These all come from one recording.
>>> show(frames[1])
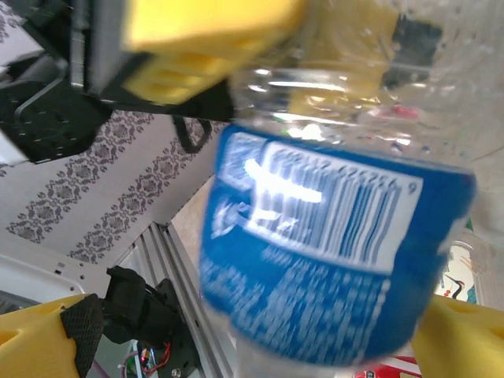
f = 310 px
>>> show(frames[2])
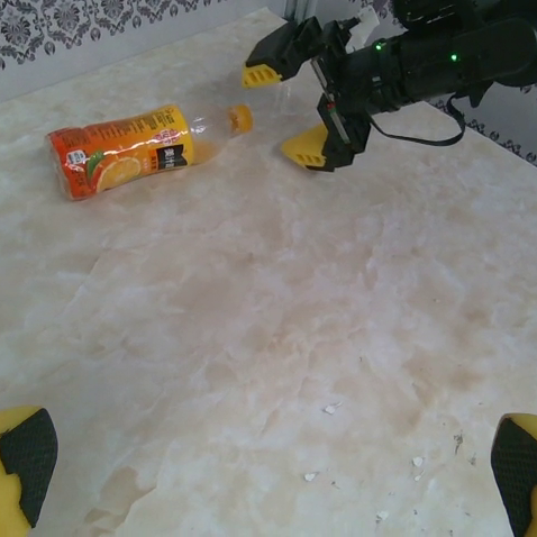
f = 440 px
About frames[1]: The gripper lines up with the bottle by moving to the right.
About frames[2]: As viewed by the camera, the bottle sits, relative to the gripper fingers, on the left.
